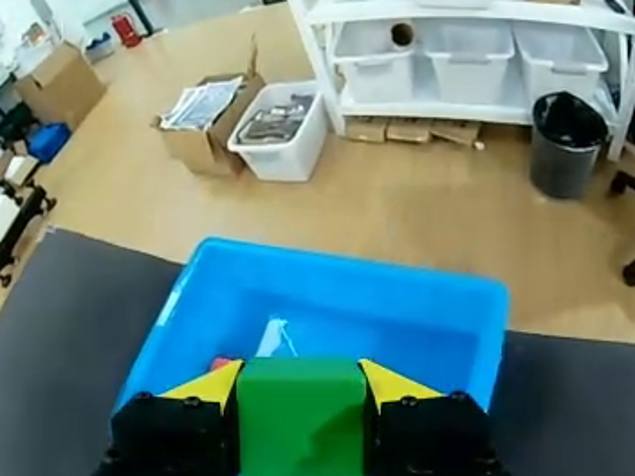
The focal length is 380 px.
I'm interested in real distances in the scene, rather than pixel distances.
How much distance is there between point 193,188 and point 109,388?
1.358m

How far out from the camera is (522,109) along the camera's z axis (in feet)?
3.614

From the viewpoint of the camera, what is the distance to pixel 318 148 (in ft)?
4.808

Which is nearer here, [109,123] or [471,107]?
[471,107]

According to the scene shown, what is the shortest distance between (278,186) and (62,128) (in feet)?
7.078

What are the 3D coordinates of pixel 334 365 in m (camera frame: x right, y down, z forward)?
(0.005, 0.037, 0.106)

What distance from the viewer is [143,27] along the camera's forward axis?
318.6 cm

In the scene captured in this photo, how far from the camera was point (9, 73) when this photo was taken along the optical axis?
8.532 feet

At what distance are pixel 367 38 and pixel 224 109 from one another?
617mm

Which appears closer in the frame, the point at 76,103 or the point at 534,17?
the point at 534,17

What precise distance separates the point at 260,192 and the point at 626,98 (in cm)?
137.7

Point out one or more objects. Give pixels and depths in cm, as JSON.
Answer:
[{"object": "small green cube", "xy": [300, 422], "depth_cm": 9.4}]

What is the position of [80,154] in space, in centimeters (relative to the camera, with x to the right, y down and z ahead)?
(-160.6, -55.9, 218.3)

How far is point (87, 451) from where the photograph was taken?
0.279 meters

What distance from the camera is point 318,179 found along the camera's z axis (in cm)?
141.1

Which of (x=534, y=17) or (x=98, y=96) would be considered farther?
(x=98, y=96)

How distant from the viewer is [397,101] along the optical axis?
129.4 centimetres

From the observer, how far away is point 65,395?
0.321 metres
